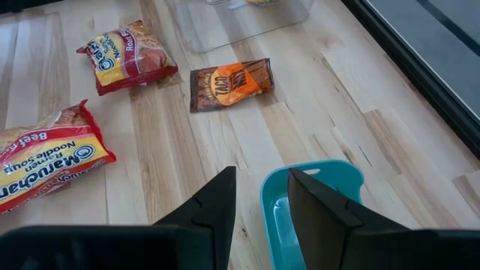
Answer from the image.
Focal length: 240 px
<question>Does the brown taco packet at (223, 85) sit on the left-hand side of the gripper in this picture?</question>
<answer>Yep</answer>
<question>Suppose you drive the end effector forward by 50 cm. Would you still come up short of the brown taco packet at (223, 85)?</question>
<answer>Nope</answer>
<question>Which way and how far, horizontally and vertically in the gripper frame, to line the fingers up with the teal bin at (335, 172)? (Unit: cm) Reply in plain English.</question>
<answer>It's 9 cm right and 7 cm down in the gripper's frame.</answer>
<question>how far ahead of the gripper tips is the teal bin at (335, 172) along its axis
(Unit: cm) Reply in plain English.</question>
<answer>Around 13 cm forward.</answer>
